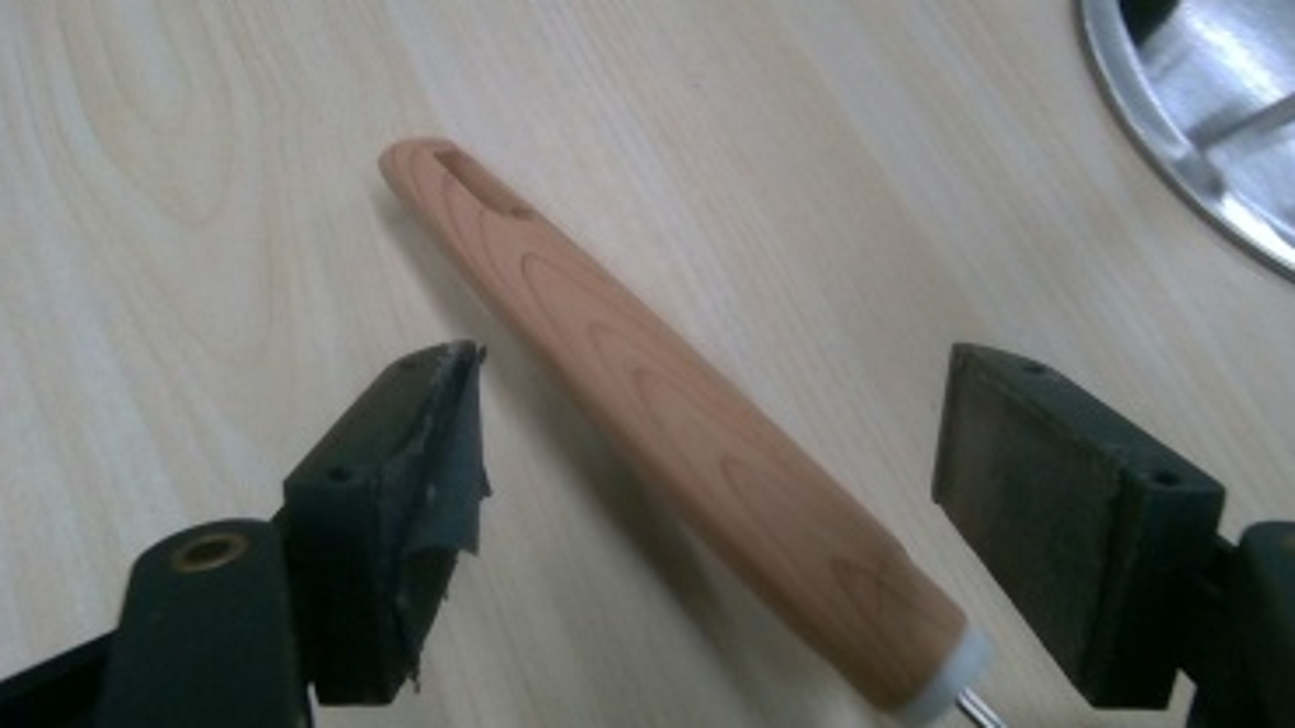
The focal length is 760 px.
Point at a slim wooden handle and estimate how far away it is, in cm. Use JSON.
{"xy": [785, 526], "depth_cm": 10.1}
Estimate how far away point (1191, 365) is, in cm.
15.2
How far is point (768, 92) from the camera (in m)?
0.17
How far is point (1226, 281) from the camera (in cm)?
16.1
